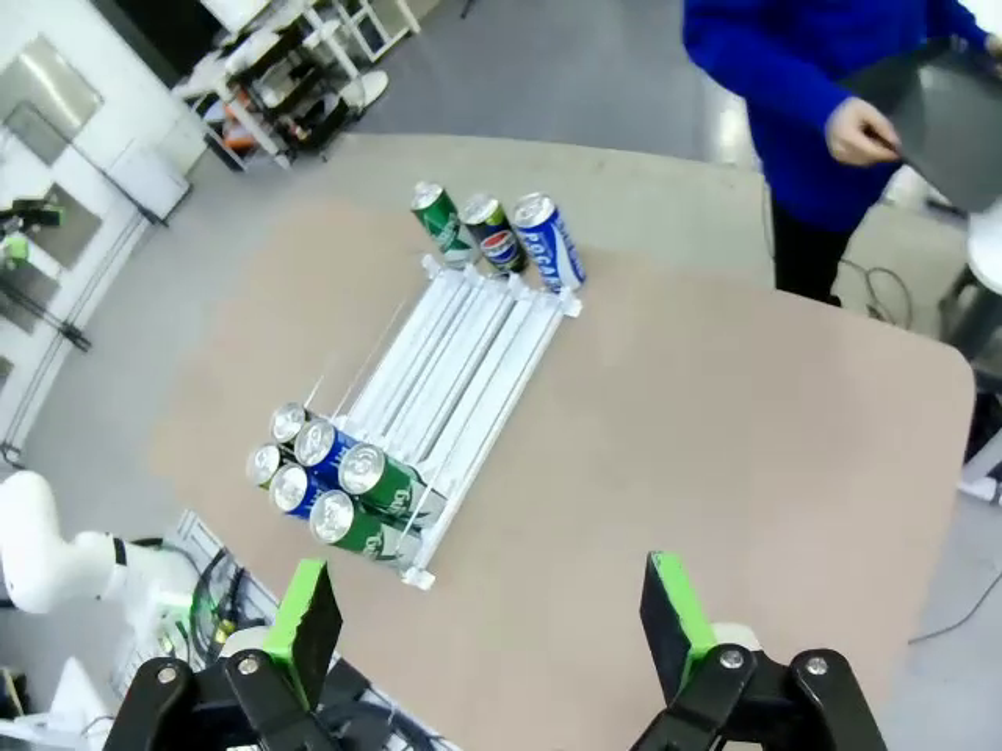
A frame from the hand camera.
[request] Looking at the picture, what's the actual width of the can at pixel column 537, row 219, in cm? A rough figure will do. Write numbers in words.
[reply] five centimetres
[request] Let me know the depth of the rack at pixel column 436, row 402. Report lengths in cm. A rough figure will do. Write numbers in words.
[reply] seventy centimetres
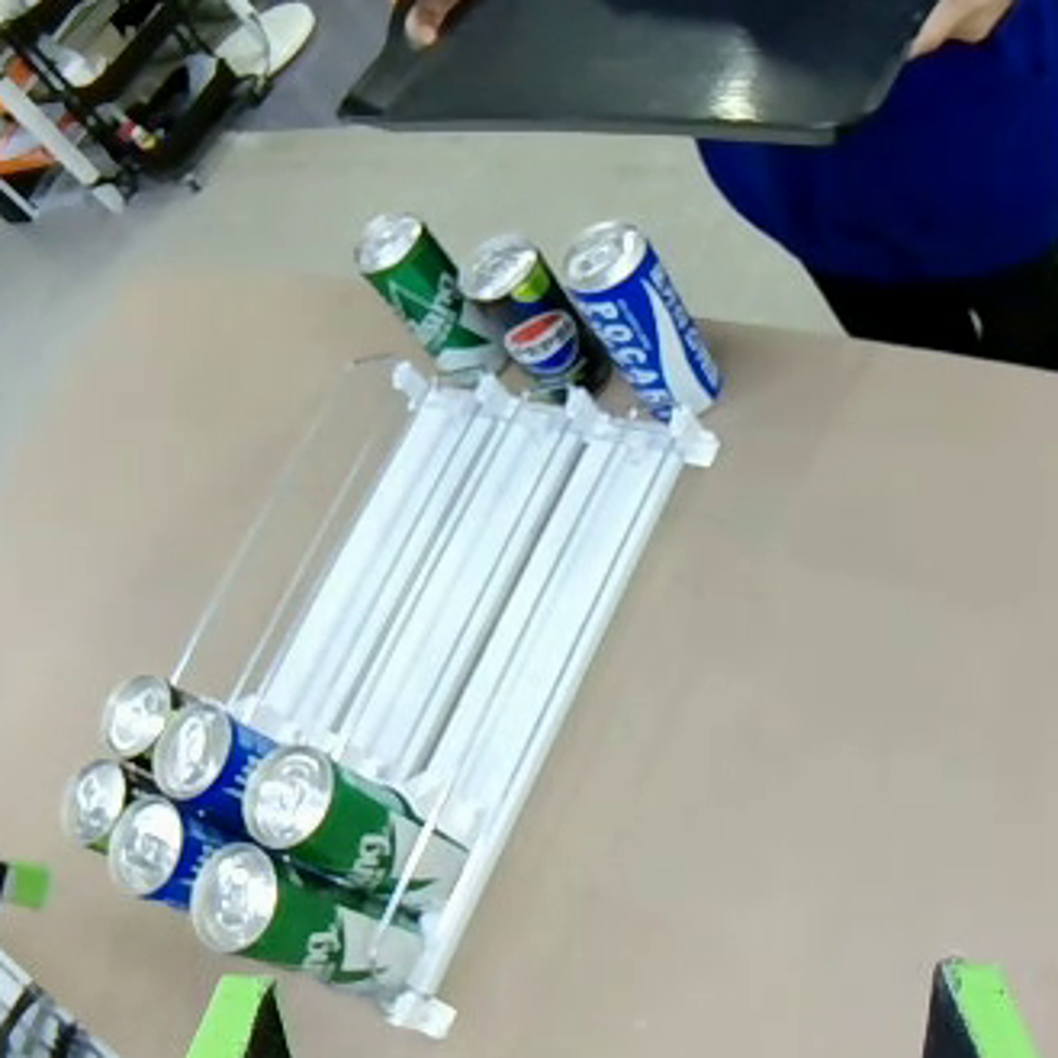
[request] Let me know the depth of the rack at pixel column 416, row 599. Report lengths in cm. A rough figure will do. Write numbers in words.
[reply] seventy-three centimetres
